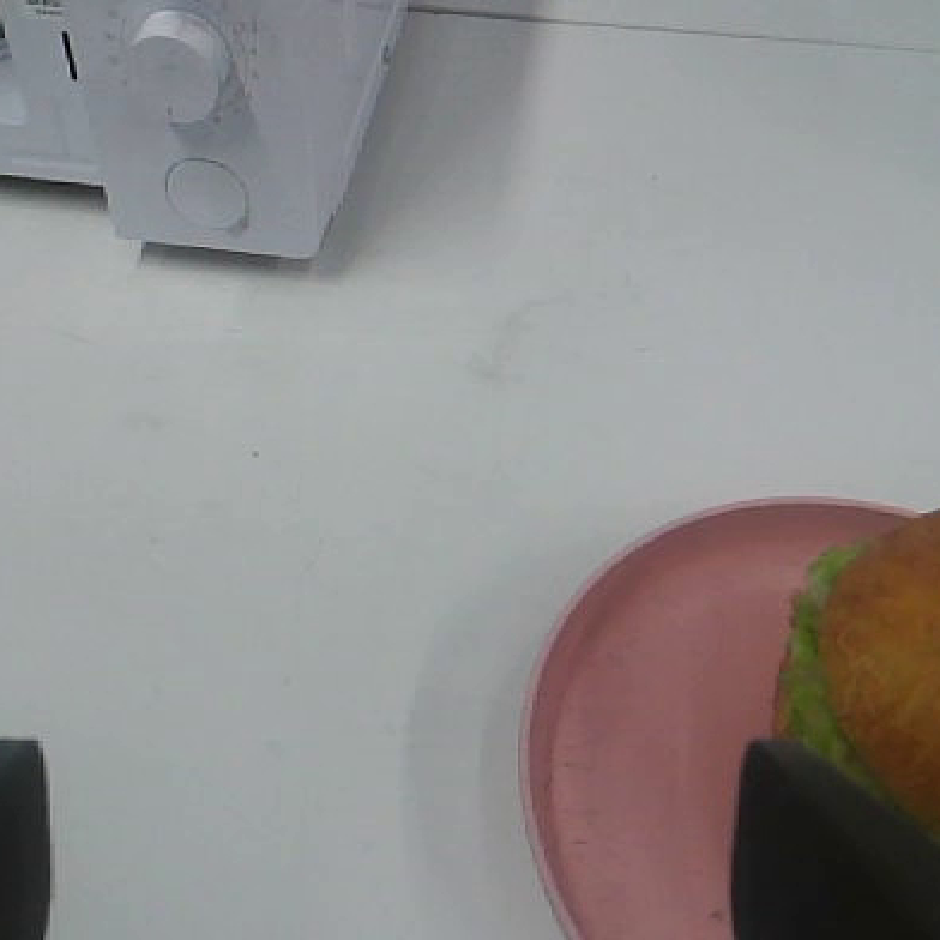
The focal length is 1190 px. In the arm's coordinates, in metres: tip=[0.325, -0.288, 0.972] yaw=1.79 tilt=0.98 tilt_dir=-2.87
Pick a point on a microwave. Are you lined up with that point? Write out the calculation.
Microwave: at (212, 101)
Spot straight below the gripper: below the picture
Error right in the picture ~ -0.074 m
Error up in the picture ~ 0.340 m
Picture right, in the arm's axes = (cos(yaw), sin(yaw)) = (cos(1.79), sin(1.79)) = (-0.217, 0.976)
Picture up, in the arm's axes = (-sin(yaw), cos(yaw)) = (-0.976, -0.217)
Move = error right * picture right + error up * picture up = -0.074 * (-0.217, 0.976) + 0.340 * (-0.976, -0.217) = (-0.316, -0.146) m
Target = tip + move = (0.325, -0.288) + (-0.316, -0.146) = (0.009, -0.434) m
Distance to move = sqrt((-0.316)**2 + (-0.146)**2) = 0.348 m
Lined up (within 0.02 m)? 0.348 >= 0.02, so no
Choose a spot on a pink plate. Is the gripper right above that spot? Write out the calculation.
Pink plate: at (653, 682)
Spot straight below the gripper: below the picture
Error right in the picture ~ 0.072 m
Error up in the picture ~ 0.131 m
Picture right, in the arm's axes = (cos(yaw), sin(yaw)) = (cos(1.79), sin(1.79)) = (-0.217, 0.976)
Picture up, in the arm's axes = (-sin(yaw), cos(yaw)) = (-0.976, -0.217)
Move = error right * picture right + error up * picture up = 0.072 * (-0.217, 0.976) + 0.131 * (-0.976, -0.217) = (-0.143, 0.042) m
Target = tip + move = (0.325, -0.288) + (-0.143, 0.042) = (0.182, -0.246) m
Distance to move = sqrt((-0.143)**2 + 0.042**2) = 0.149 m
Lined up (within 0.02 m)? 0.149 >= 0.02, so no
